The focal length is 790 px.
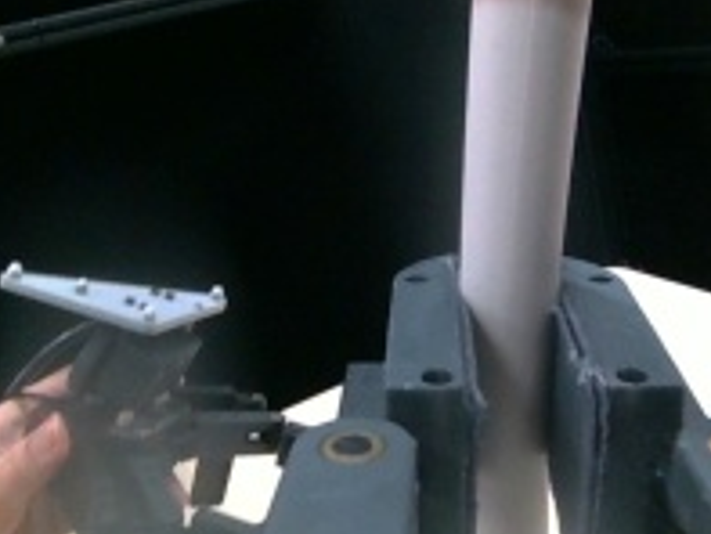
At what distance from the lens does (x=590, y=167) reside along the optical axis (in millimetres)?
1545

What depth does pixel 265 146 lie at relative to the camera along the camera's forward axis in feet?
4.719

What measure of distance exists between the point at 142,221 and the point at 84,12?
342 millimetres

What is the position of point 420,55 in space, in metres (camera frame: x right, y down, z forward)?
(0.131, -0.414, 1.537)

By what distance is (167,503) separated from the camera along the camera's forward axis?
0.311 metres

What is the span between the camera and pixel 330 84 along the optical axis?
1470 millimetres

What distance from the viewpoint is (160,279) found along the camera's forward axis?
1407 mm

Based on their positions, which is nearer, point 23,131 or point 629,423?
point 629,423

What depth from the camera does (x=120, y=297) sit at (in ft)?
1.138

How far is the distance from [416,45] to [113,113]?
584mm

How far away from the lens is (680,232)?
4.852ft

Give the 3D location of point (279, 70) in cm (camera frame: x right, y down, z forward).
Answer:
(-13.0, -35.0, 141.9)

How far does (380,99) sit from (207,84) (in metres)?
0.336

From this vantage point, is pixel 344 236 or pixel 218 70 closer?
pixel 218 70

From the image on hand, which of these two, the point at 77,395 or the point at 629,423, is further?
the point at 77,395

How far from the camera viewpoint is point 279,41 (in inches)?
55.43

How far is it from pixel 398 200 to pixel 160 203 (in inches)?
18.27
